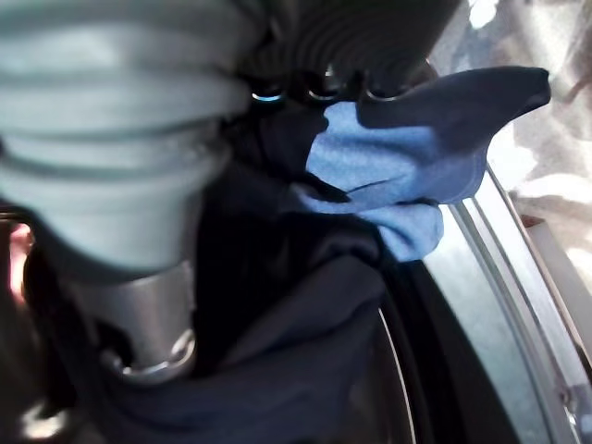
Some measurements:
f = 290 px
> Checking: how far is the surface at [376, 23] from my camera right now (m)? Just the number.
0.06
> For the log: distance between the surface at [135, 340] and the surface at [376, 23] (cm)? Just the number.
10
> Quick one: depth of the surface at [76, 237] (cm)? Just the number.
7
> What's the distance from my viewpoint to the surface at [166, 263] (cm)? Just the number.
8
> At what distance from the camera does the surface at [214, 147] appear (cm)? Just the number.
7
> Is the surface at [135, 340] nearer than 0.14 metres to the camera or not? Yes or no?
yes
